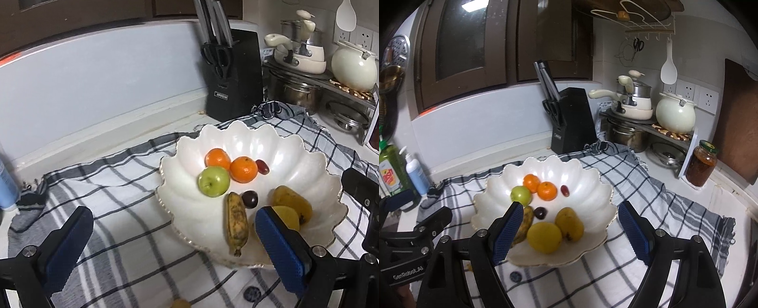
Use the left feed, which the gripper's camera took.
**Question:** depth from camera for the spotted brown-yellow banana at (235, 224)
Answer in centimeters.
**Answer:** 25.8 cm

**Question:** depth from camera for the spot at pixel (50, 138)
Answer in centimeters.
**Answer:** 35.4 cm

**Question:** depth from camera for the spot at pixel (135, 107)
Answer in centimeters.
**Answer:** 45.8 cm

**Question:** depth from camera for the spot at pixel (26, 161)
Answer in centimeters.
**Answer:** 33.1 cm

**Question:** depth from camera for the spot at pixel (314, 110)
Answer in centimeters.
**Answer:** 56.7 cm

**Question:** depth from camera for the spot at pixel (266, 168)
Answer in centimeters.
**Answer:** 36.0 cm

